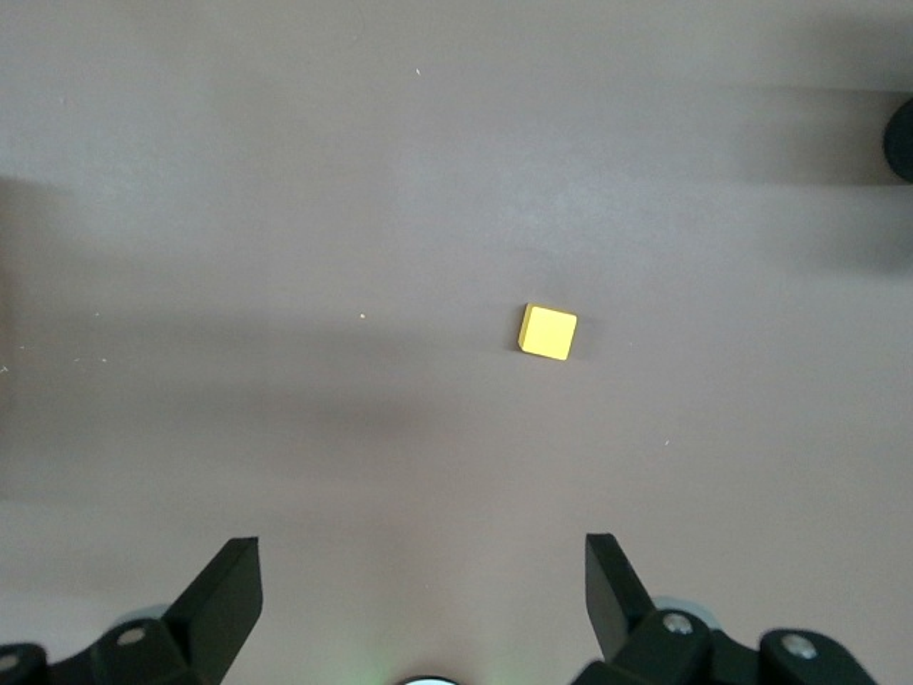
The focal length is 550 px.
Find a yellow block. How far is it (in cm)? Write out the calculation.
Pixel: (547, 331)
Opposite edges: (523, 326), (572, 338)
Apparent size = √((572 - 523)² + (338 - 326)²) = 50 px
Actual size ≈ 5.5 cm
Depth = focal length × actual size / apparent size = 550 × 5.5 / 50 = 60.5 cm
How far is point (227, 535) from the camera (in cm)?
69.0
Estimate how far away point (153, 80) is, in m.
0.601
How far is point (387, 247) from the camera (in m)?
0.627
